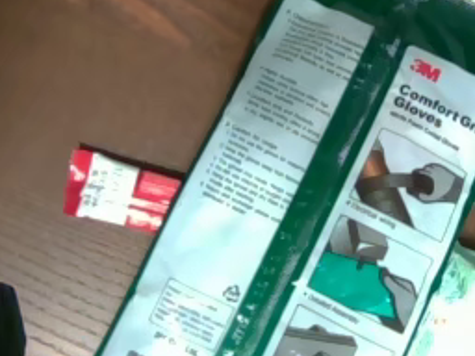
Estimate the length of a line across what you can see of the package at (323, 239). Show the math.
Real span: about 13.0 cm
Edge pixels: (190, 172), (431, 293)
Apparent span = sqrt((431 - 190)^2 + (293 - 172)^2) = 270 px
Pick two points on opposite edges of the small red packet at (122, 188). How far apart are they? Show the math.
Real span: about 3.3 cm
Edge pixels: (115, 223), (128, 159)
Apparent span = sqrt((128 - 115)^2 + (223 - 159)^2) = 65 px
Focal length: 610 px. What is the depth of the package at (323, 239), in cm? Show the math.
Distance = focal length * real span / apparent span = 610 * 13.0 / 270 = 29.4 cm
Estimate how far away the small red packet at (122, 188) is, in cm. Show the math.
Distance = focal length * real span / apparent span = 610 * 3.3 / 65 = 31.0 cm
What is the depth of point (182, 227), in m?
0.291
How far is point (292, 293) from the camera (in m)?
0.288
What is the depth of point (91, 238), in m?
0.306
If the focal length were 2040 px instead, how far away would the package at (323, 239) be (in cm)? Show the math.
Distance = focal length * real span / apparent span = 2040 * 13.0 / 270 = 98.2 cm
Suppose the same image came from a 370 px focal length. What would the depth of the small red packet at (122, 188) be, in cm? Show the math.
Distance = focal length * real span / apparent span = 370 * 3.3 / 65 = 18.8 cm
